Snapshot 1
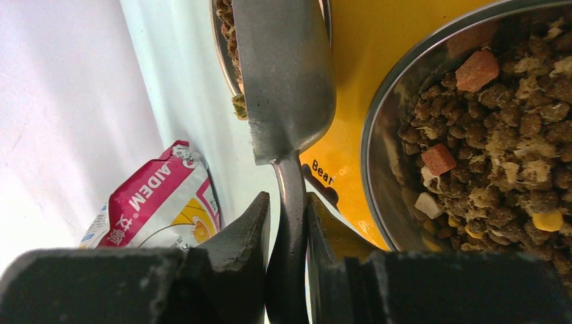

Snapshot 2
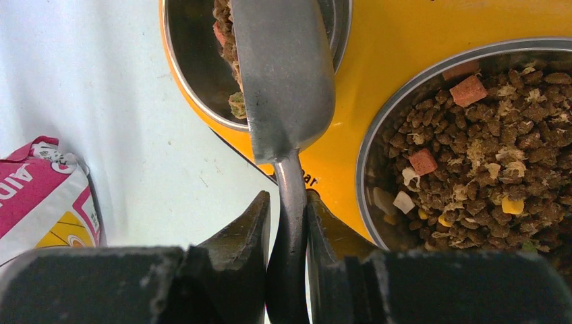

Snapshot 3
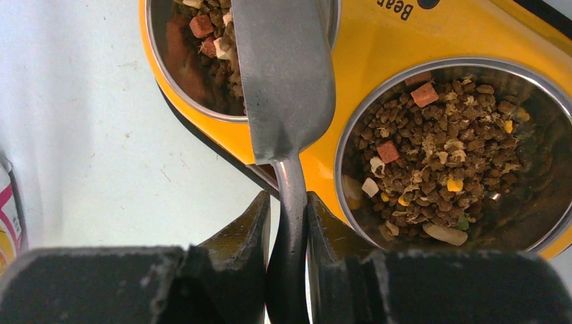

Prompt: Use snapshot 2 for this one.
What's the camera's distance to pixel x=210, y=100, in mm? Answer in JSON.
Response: {"result_mm": 214}

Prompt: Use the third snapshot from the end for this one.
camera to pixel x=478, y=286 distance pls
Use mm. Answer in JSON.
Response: {"result_mm": 32}

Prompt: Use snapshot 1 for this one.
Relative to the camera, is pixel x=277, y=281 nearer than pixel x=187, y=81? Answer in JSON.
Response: {"result": true}

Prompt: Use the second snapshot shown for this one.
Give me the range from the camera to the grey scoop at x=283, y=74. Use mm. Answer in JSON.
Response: {"result_mm": 114}

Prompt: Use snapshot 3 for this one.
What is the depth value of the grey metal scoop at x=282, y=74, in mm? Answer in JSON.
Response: {"result_mm": 114}

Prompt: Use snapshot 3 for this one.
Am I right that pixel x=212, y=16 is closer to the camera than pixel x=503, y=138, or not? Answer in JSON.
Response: {"result": false}

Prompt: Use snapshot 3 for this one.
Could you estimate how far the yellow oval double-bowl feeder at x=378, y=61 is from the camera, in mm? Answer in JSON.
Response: {"result_mm": 172}

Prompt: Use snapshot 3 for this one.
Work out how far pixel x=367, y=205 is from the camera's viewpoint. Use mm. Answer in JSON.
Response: {"result_mm": 216}

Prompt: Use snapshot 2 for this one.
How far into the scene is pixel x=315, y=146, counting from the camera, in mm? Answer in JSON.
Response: {"result_mm": 178}

